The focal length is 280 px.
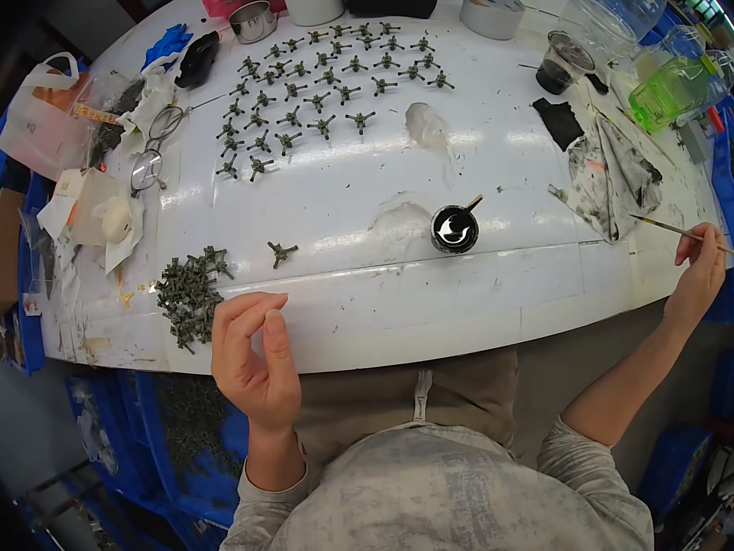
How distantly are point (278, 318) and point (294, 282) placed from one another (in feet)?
0.241

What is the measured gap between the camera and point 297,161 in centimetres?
25.3

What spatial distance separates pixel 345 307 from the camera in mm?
242

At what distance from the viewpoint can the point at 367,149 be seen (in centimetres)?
24.9

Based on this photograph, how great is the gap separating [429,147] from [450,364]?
30.6 centimetres

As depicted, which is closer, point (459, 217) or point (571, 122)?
point (459, 217)

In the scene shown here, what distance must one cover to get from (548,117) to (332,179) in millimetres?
258

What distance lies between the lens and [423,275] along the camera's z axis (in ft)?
0.789

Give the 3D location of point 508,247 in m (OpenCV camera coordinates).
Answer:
(0.130, -0.026, 0.237)

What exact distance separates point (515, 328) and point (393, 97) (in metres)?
0.262

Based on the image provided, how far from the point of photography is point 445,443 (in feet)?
0.841

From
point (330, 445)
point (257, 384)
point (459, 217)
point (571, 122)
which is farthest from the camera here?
point (330, 445)

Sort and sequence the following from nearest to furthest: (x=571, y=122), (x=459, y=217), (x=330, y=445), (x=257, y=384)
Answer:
(x=257, y=384), (x=459, y=217), (x=571, y=122), (x=330, y=445)

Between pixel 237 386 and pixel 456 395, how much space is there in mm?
321

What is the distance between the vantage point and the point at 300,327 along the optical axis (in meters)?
0.245

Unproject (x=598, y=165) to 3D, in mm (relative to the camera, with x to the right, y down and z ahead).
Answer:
(271, -133, 231)

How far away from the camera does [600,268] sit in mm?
229

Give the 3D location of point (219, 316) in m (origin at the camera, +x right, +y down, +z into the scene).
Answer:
(-0.100, 0.027, 0.172)

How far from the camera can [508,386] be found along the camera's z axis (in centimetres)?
40.7

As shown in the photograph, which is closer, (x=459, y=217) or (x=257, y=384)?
(x=257, y=384)

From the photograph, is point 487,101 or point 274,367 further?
point 487,101

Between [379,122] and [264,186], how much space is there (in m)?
0.130

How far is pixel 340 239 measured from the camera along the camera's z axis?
0.245 metres
